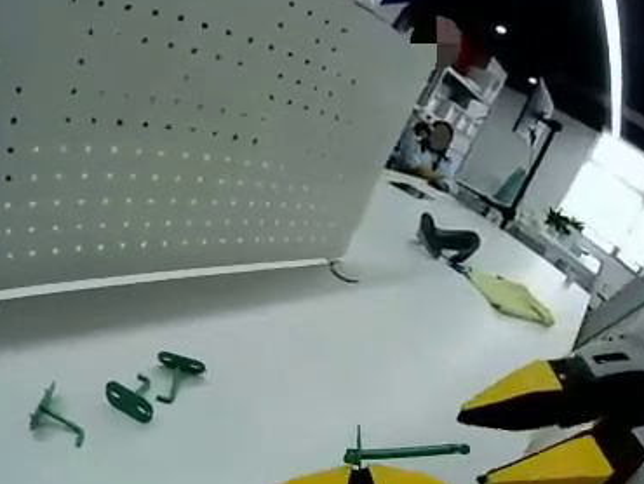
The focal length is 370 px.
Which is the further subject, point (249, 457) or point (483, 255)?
point (483, 255)

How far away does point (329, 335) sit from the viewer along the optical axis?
0.438 metres

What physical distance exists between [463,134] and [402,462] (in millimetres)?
4661

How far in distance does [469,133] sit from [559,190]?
1.848 m

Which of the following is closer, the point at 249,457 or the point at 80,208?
the point at 249,457

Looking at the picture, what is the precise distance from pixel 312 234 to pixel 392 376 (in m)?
0.244

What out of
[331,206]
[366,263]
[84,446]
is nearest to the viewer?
[84,446]

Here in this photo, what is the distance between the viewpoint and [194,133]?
0.345m

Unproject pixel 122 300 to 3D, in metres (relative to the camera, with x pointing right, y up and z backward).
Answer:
(-0.216, -0.055, -0.352)

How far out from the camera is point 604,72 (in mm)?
3194

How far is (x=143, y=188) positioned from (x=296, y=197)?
209mm

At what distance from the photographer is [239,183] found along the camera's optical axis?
0.416 m

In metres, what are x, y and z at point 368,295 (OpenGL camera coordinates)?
(0.072, -0.083, -0.570)

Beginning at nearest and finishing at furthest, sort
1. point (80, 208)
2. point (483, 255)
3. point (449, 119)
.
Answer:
1. point (80, 208)
2. point (483, 255)
3. point (449, 119)

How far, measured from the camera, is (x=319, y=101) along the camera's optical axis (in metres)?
0.421

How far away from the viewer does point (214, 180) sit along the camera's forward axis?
392mm

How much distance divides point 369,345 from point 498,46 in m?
5.453

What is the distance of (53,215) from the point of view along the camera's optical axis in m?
0.282

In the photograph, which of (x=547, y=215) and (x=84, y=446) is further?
(x=547, y=215)

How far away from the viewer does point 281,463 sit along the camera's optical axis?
0.253m

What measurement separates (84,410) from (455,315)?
0.589m

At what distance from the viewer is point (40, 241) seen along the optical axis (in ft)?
0.927

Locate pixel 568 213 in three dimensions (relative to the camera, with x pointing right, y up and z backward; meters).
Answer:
(3.684, 0.561, -4.678)
